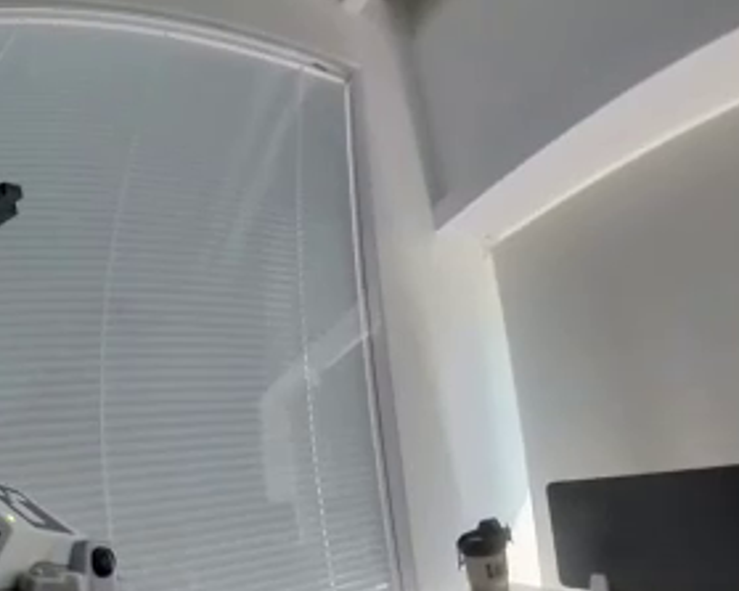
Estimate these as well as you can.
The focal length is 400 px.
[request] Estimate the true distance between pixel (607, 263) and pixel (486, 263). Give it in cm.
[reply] 42.5 cm
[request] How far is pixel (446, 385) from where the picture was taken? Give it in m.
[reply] 1.022 m
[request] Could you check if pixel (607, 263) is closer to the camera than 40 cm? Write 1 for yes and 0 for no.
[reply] 0
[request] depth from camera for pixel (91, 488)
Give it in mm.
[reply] 613 mm
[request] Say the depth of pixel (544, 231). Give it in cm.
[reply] 110.8 cm
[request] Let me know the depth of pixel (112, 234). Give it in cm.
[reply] 85.4 cm
